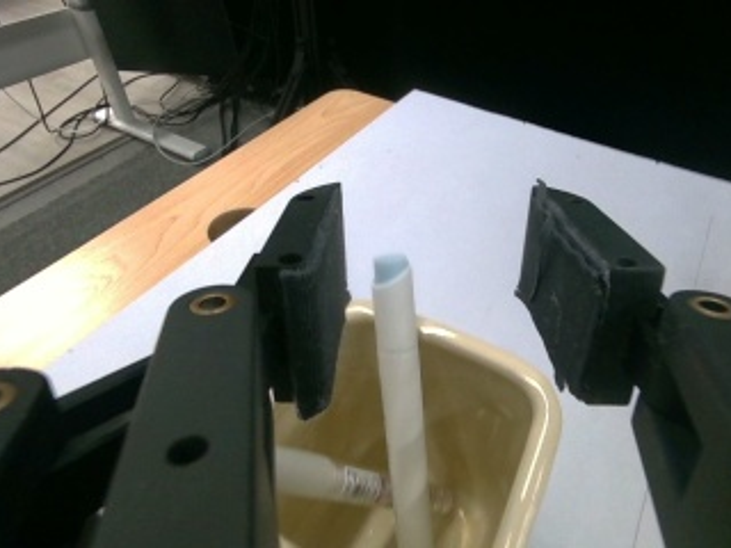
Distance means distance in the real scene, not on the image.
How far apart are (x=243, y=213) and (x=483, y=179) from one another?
0.20m

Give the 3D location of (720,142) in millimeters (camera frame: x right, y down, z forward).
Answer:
(525, -195, 691)

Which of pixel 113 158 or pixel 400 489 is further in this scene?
pixel 113 158

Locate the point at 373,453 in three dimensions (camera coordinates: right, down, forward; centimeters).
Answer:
(0.3, 6.9, 19.1)

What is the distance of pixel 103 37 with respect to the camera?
1480mm

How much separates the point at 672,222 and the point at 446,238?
17.6 centimetres

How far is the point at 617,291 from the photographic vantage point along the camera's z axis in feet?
0.26

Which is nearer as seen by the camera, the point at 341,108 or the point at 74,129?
the point at 341,108

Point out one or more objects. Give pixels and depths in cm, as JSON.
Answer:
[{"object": "white stick", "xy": [400, 400], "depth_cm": 15.4}]

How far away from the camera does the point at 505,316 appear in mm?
298

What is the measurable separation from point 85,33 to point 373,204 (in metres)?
1.46

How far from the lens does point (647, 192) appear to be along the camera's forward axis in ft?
1.27

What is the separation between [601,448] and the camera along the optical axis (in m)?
0.24

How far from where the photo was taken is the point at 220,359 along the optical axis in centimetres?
6.7

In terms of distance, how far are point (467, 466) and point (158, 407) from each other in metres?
0.16

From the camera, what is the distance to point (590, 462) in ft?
0.76

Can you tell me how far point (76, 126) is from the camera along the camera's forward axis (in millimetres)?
1711

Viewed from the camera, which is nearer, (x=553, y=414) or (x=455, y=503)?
(x=553, y=414)
